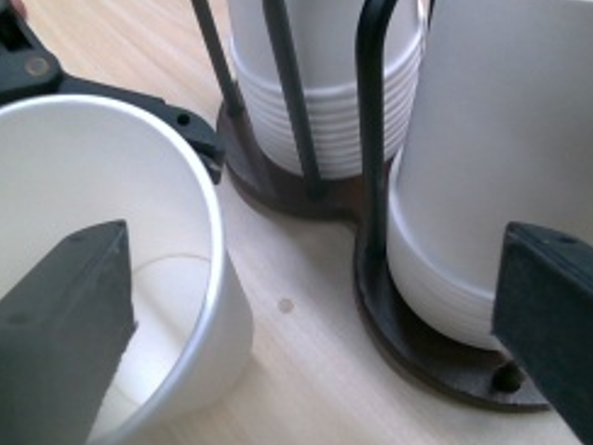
The photo places the surface at 292,421 at a depth of 19 centimeters.
Seen from the camera, the surface at 127,144 lies at a depth of 12 centimeters.
Between the surface at 375,62 and the surface at 334,232, the one closer to the camera is the surface at 375,62.
From the lens, the surface at 108,263 is about 8 centimeters away.
The Euclidean distance from the surface at 127,144 to the surface at 334,232 measures 13 centimeters.
The nearer to the camera, of the surface at 441,285 and the surface at 120,171, is the surface at 120,171.
